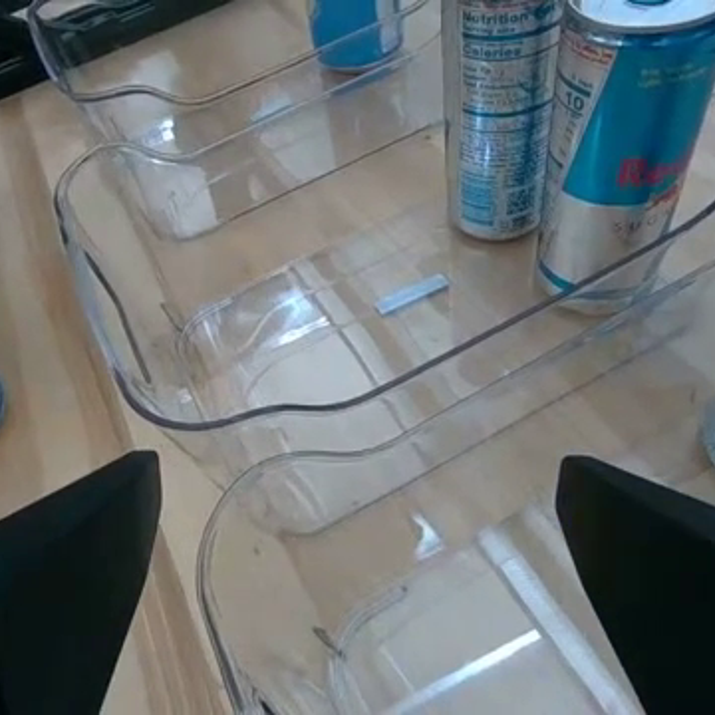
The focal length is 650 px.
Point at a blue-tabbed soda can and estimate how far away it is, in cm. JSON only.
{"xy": [640, 48], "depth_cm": 20.2}
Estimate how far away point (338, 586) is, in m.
0.250
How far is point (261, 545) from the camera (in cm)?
26.7
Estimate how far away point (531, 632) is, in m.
0.226
